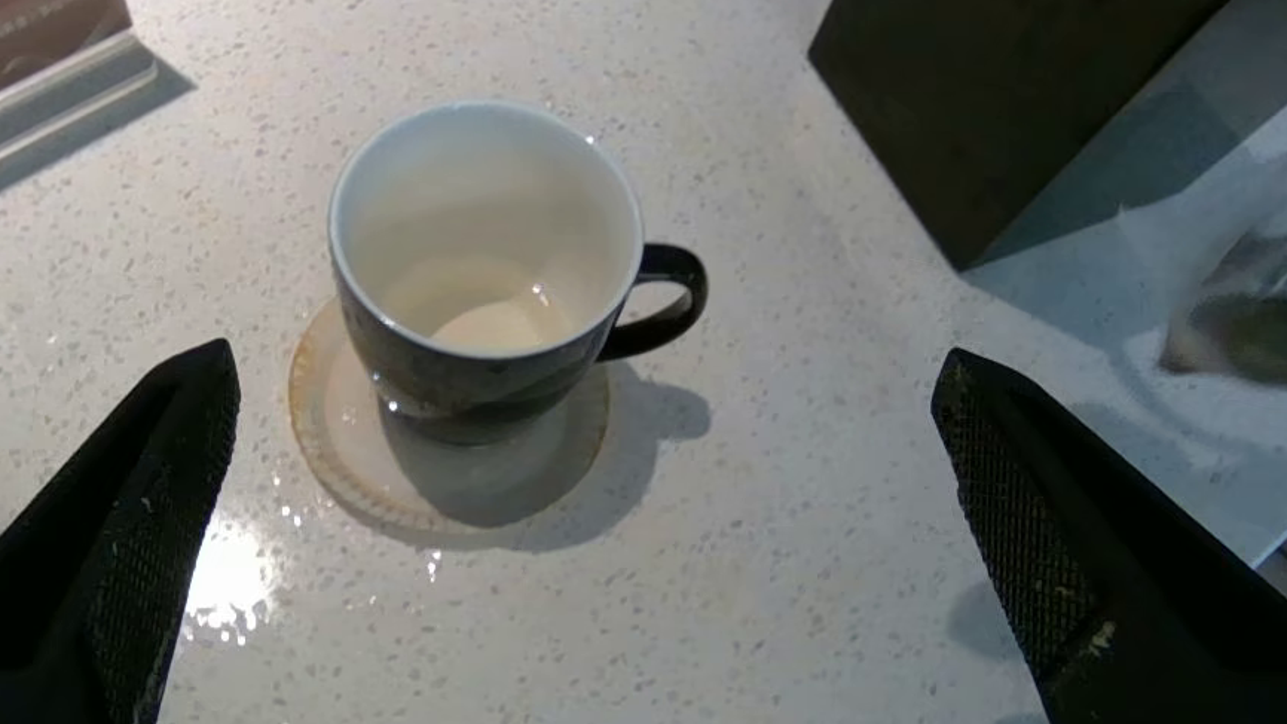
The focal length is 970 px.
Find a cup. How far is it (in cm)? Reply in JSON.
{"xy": [491, 254], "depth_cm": 31.5}
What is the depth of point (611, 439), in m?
0.366
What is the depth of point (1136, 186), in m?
0.401
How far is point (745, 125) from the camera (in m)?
0.430
